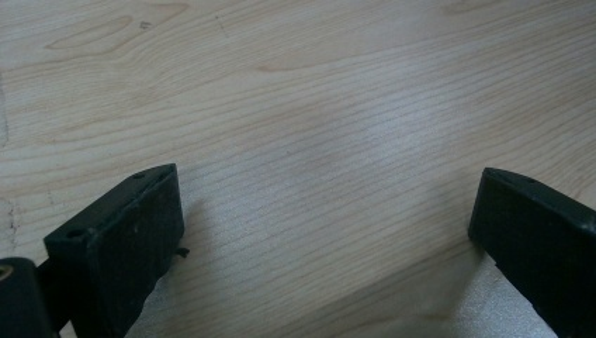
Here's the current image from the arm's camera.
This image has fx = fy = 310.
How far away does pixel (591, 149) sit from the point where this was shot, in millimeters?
131 mm
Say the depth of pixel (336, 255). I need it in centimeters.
11.4 cm
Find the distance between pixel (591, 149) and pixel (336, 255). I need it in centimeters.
12.1 cm
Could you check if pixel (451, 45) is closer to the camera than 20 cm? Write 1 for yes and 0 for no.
1
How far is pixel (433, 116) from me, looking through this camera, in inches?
5.3 in
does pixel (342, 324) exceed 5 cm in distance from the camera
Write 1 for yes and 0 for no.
1
